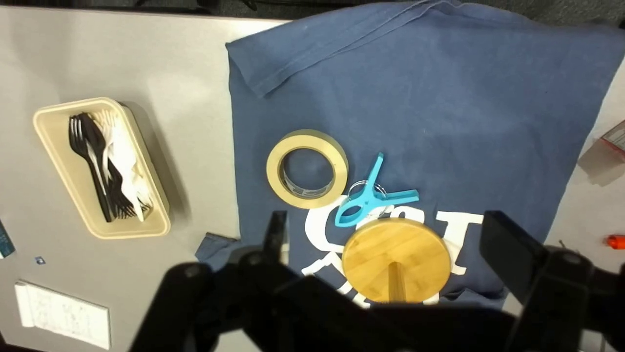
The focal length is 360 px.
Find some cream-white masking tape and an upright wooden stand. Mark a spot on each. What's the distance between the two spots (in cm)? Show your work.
Cream-white masking tape: pixel (274, 168), depth ≈ 50.4 cm
Upright wooden stand: pixel (396, 259), depth ≈ 54.9 cm
Gap in the image plane ≈ 22.8 cm
Depth gap = 54.9 − 50.4 = 4.5 cm
Straight-line distance = √(gap in the image plane² + depth gap²) = √(22.8² + 4.5²) = 23.2 cm
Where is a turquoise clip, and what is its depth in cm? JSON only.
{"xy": [367, 198], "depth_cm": 49.3}
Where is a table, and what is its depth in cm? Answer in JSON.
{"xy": [195, 63], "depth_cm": 47.0}
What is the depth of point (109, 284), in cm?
71.5
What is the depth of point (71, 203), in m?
0.633
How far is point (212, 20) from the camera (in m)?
0.441
